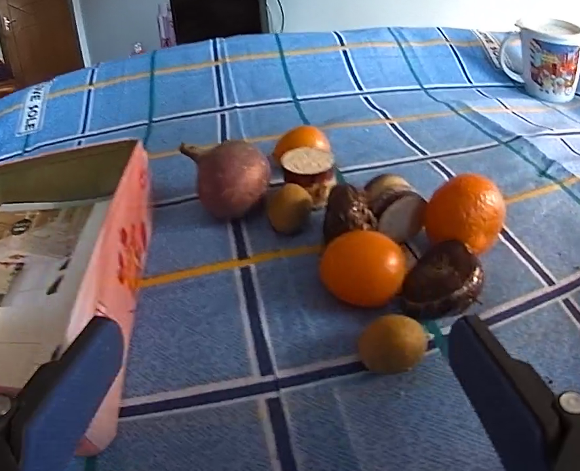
Along the camera's viewing axis, the surface at (246, 279) is 20.6 cm out.
Along the camera's viewing axis, the surface at (194, 272) is 21.4 cm out.
Along the camera's viewing axis, the surface at (365, 126) is 35.3 cm out.
Along the camera's viewing axis, the surface at (33, 238) is 24.5 cm out.
Along the camera's viewing axis, the surface at (128, 407) is 14.8 cm out.
